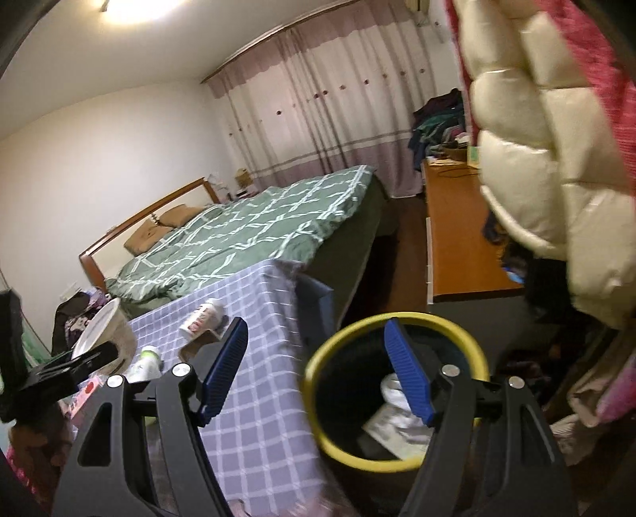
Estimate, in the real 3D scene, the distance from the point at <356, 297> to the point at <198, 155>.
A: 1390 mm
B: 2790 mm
B
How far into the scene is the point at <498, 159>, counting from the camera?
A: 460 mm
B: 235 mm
B
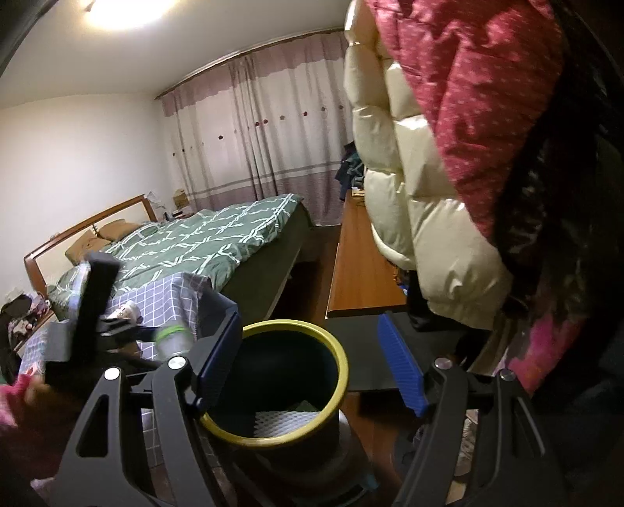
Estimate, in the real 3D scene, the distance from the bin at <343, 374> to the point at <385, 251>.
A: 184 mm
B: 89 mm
A
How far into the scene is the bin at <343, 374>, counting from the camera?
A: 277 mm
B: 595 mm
A
